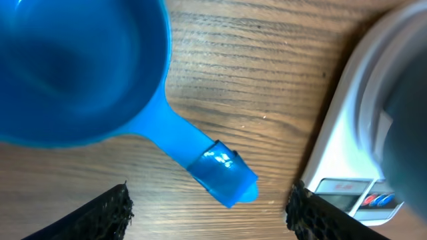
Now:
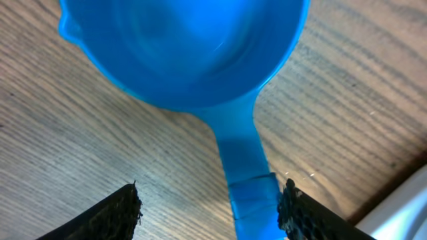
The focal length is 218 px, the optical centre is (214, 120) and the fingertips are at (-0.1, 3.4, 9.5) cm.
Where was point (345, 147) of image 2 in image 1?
[279, 80]
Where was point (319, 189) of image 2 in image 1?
[276, 124]
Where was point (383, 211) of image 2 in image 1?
[331, 115]
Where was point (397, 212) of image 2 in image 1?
[341, 109]
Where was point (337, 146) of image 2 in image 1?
[272, 83]
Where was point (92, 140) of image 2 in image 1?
[64, 190]
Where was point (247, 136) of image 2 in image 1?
[177, 126]
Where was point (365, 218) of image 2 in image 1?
[322, 127]
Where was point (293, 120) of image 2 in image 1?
[224, 82]
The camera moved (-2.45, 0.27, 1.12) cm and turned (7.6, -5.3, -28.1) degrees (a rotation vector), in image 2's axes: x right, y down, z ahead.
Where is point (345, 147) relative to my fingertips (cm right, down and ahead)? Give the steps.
Same point in image 1: (279, 80)
Lens distortion: small
Without the rotation = (279, 80) rotated by (-7.6, 5.3, 28.1) degrees = (305, 148)
Disparity in x = 305 - 345 = -40 px
Pixels from centre = 305 - 214 = 91 px
Depth = (focal length * move right - pixels from centre * move ahead) / disparity = (218 * (-2.45) - 91 * 1.12) / (-40) = (-534.1 - 101.92) / (-40) = -636.02 / (-40) = 15.9 cm
Right of the camera = (x - centre x) * depth / focal length = (345 - 214) * 15.9 / 218 = 9.6 cm
Down from the camera = (y - centre y) * depth / focal length = (147 - 120) * 15.9 / 218 = 2.0 cm
From the fingertips = (right, down, depth) - fingertips = (9.6, 2.0, 15.9) - (-0.1, 3.4, 9.5) = (9.7, -1.4, 6.4) cm
Between the fingers? no
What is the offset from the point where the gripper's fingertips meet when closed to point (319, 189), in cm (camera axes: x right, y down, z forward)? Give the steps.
Same point in image 1: (276, 124)
Lens distortion: small
Without the rotation = (276, 124) rotated by (-7.6, 5.3, 28.1) degrees = (282, 188)
Disparity in x = 282 - 319 = -37 px
Pixels from centre = 282 - 214 = 68 px
Depth = (focal length * move right - pixels from centre * move ahead) / disparity = (218 * (-2.45) - 68 * 1.12) / (-37) = (-534.1 - 76.16) / (-37) = -610.26 / (-37) = 16.5 cm
Right of the camera ≈ 8.1 cm
Down from the camera ≈ 5.3 cm
From the fingertips = (right, down, depth) - fingertips = (8.1, 5.3, 16.5) - (-0.1, 3.4, 9.5) = (8.2, 1.9, 7.0) cm
Between the fingers? no
